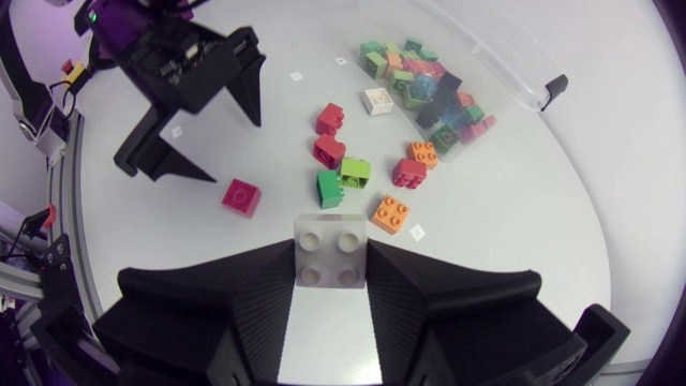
1. What distance separates the white brick near (330, 241) from the camera? I need it in centimetres. Number only.
9.7
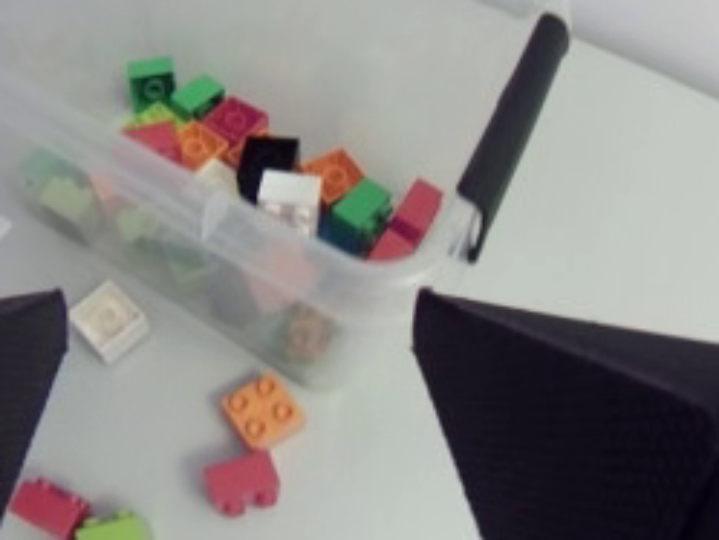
2. What distance separates the point at (454, 171) from the camera? I need it in centimetres. Number only.
37.5
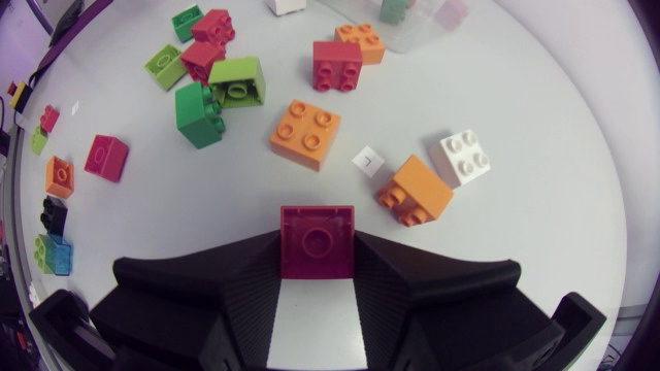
3. What distance separates the dark red brick near (317, 239) from the camera? I need it in centimetres. Number only.
9.9
